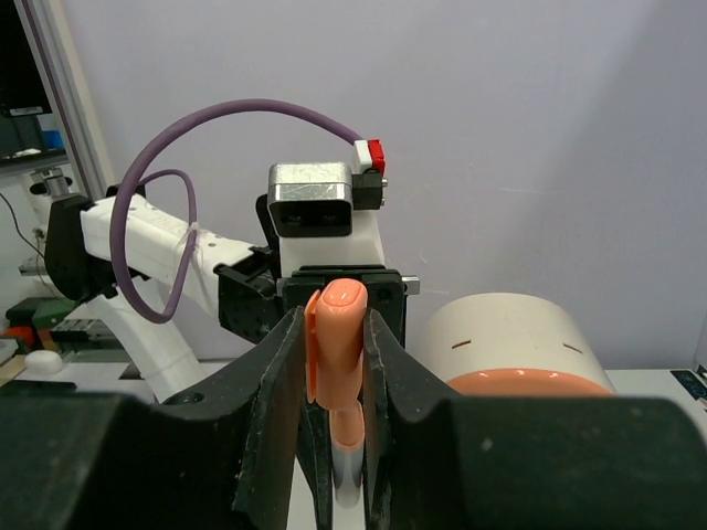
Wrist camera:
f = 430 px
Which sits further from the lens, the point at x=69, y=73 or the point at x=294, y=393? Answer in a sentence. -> Between the point at x=69, y=73 and the point at x=294, y=393, the one that lies farther from the camera is the point at x=69, y=73.
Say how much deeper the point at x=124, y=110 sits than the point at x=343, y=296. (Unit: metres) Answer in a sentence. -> The difference in camera distance, the point at x=124, y=110 minus the point at x=343, y=296, is 0.570 metres.
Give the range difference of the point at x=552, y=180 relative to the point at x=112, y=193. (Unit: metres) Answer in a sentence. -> The depth of the point at x=552, y=180 exceeds that of the point at x=112, y=193 by 0.230 metres.
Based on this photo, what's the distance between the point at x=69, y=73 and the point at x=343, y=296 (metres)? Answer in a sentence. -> A string stretched from the point at x=69, y=73 to the point at x=343, y=296 would measure 0.767 metres.
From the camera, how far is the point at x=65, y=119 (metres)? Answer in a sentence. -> From where the picture was taken, the point at x=65, y=119 is about 0.705 metres away.
